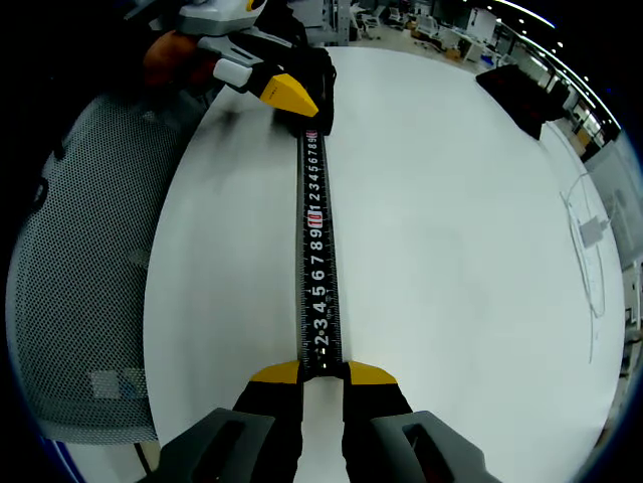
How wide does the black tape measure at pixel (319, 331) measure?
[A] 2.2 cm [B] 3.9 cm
[A] 2.2 cm
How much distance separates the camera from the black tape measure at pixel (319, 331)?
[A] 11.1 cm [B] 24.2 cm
[A] 11.1 cm
